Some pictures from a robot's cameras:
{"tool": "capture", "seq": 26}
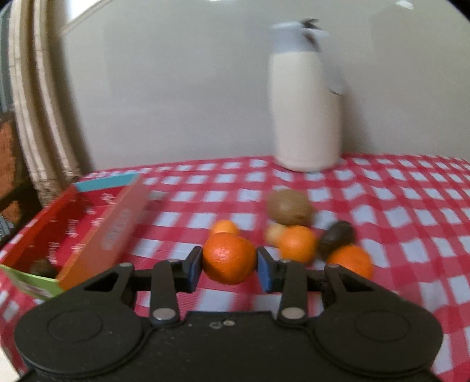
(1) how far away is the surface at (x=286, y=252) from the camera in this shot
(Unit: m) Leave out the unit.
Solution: 0.188
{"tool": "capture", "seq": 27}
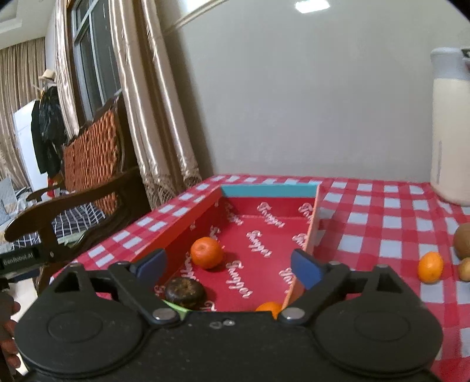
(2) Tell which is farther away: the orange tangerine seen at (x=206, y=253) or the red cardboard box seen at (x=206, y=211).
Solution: red cardboard box
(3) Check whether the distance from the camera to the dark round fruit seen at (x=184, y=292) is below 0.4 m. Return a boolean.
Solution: true
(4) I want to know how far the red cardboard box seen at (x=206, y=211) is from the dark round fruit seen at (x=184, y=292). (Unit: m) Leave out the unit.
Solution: 0.150
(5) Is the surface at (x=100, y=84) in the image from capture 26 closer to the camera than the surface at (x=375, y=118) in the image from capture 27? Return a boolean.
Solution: false
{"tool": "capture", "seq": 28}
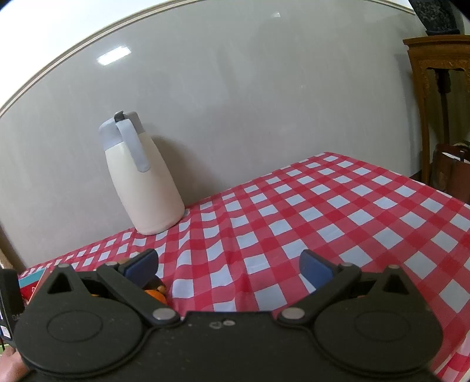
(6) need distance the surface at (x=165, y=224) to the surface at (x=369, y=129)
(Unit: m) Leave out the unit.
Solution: 0.674
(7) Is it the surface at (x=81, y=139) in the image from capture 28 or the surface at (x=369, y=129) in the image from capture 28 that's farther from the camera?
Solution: surface at (x=369, y=129) in the image from capture 28
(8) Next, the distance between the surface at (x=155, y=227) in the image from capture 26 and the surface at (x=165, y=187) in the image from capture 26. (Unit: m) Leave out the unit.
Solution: 0.124
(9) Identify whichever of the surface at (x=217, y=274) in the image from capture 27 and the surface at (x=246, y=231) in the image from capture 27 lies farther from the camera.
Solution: surface at (x=246, y=231) in the image from capture 27
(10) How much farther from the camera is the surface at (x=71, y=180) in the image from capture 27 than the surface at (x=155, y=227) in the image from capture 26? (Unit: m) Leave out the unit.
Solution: 1.155
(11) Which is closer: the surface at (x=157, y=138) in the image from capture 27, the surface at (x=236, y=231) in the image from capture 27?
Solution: surface at (x=236, y=231) in the image from capture 27
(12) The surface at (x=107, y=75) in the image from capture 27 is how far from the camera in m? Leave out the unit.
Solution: 1.154
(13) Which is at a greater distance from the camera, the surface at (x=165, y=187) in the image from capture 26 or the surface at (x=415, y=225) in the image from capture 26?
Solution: surface at (x=165, y=187) in the image from capture 26
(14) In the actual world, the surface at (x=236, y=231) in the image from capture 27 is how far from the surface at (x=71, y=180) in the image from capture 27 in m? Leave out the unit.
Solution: 1.732
